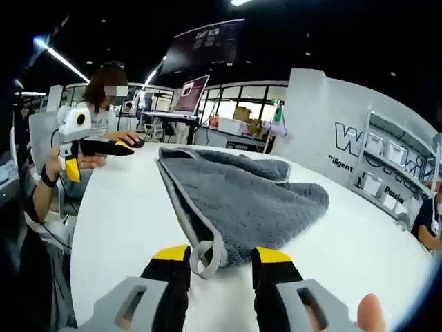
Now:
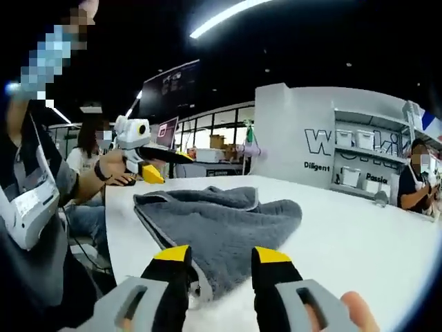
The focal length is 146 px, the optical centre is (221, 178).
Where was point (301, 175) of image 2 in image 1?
[324, 167]
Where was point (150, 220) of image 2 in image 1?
moved
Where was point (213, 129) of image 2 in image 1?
[238, 102]
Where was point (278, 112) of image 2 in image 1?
[312, 98]
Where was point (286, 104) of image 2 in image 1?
[323, 92]
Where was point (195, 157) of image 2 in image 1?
[216, 125]
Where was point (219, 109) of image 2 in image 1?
[250, 83]
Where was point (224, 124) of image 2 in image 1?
[251, 99]
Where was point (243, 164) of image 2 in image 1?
[266, 142]
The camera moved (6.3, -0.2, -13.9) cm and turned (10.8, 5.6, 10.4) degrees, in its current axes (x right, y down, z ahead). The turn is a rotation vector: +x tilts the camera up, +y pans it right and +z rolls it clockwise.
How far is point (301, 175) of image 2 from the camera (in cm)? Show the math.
In image 1: (324, 167)
Lens distortion: too large to triangulate
Depth ≈ 264.6 cm
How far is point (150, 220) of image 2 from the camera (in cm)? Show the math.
In image 1: it moved, so can't triangulate
Depth ≈ 27.0 cm
